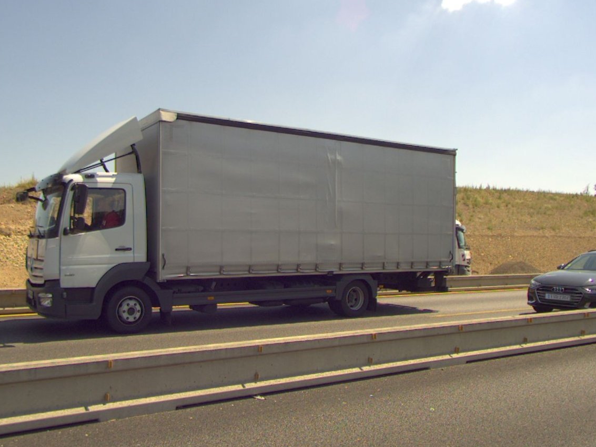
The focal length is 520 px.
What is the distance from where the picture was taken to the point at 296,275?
34.4ft

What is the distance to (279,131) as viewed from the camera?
970 cm

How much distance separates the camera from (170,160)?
932 cm

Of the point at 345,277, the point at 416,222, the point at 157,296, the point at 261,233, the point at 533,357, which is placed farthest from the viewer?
the point at 416,222

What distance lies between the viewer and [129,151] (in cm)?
831

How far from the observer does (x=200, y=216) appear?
8.69m

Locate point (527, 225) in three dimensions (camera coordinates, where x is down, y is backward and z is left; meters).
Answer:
(0.39, -73.30, -30.28)

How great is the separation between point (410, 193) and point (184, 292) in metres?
5.56

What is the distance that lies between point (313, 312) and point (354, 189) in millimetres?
2554

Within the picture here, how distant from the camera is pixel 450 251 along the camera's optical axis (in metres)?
12.5

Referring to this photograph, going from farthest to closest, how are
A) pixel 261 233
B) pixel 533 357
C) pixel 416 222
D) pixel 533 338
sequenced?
pixel 416 222 > pixel 261 233 > pixel 533 338 > pixel 533 357

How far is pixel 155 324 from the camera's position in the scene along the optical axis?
842 cm

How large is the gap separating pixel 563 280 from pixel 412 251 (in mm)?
3411

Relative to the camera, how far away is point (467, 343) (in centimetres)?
704

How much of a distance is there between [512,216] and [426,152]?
249 feet

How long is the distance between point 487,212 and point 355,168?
74.4m

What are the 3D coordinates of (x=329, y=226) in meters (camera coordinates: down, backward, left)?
(0.07, -10.42, -0.59)

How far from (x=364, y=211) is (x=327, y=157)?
1422 millimetres

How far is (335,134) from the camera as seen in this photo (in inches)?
414

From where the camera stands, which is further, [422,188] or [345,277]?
[422,188]

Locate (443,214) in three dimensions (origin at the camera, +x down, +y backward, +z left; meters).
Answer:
(-0.19, -12.45, -3.31)

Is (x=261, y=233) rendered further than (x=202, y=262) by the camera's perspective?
Yes

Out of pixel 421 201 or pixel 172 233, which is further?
pixel 421 201
